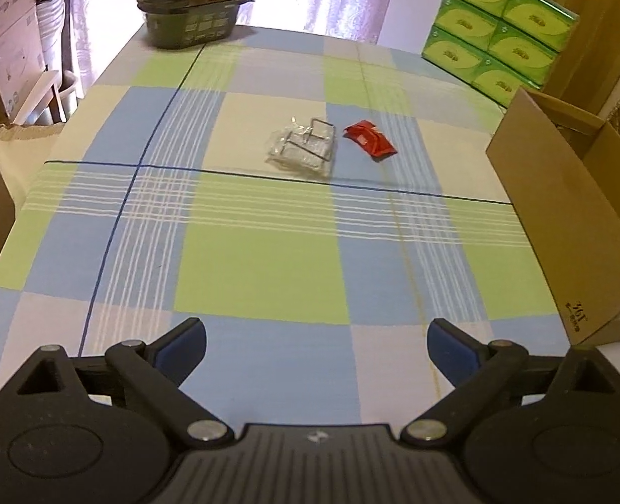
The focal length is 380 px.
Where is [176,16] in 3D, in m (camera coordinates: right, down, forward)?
(-0.215, -0.368, 0.480)

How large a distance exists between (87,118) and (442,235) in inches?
18.22

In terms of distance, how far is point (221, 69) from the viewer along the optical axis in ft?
1.72

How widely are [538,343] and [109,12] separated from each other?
174.4 centimetres

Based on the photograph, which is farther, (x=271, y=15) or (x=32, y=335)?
(x=271, y=15)

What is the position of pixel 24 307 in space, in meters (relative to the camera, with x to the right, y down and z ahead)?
(-0.245, 0.051, 0.251)

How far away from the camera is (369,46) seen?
69.5cm

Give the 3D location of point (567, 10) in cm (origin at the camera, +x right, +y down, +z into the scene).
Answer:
(47.5, -43.7, 45.8)

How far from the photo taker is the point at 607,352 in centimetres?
32.6

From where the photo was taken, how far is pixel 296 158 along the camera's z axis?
15.90 inches

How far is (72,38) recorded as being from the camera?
1206 millimetres

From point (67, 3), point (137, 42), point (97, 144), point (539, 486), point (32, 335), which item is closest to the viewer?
point (539, 486)

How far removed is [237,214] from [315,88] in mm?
285

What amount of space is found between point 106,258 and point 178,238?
0.07 meters

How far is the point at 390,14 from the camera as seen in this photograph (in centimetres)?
128.0

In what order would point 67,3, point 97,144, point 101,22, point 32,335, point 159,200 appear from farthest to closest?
point 101,22
point 67,3
point 97,144
point 159,200
point 32,335

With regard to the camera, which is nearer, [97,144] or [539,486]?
[539,486]

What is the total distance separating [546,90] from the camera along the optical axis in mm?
790

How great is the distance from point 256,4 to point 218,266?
1.44m

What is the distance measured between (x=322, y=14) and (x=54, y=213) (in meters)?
1.46

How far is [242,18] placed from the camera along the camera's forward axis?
1352 millimetres

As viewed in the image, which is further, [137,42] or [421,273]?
[137,42]

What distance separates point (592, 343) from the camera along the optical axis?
1.049ft
